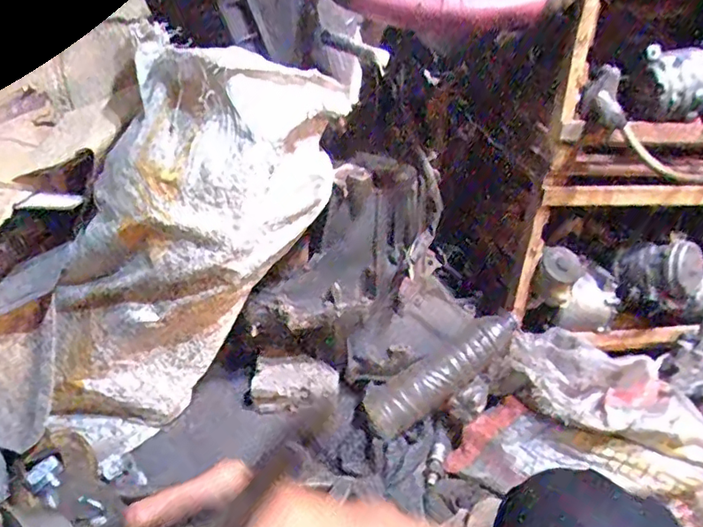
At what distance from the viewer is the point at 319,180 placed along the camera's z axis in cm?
88.7

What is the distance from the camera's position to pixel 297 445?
1.065 metres

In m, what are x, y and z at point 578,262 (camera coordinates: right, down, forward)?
(0.422, -0.002, 1.037)

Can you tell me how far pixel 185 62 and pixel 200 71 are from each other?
25mm

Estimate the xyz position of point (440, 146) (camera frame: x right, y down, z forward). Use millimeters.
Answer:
(152, -199, 949)

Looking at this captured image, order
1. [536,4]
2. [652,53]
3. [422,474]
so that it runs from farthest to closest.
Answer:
[422,474] → [652,53] → [536,4]

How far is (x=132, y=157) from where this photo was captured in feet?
2.360

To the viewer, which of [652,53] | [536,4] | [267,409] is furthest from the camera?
[267,409]

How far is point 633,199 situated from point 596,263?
13.6 centimetres

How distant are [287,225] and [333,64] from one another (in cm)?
25.7

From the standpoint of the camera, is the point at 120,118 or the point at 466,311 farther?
the point at 466,311

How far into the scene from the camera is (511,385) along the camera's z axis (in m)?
0.942

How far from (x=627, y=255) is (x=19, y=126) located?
3.739 ft

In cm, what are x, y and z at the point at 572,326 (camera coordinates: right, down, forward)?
(43.4, 12.4, 109.6)

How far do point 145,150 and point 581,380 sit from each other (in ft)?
2.426

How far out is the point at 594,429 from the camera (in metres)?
0.837

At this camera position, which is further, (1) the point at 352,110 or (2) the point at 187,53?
(1) the point at 352,110

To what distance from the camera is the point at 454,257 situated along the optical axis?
1.072 metres

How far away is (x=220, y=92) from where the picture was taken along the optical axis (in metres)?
0.683

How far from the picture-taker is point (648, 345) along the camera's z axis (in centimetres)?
112.7

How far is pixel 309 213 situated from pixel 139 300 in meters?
0.292

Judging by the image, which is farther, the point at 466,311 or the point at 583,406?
the point at 466,311

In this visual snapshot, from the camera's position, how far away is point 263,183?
29.31 inches
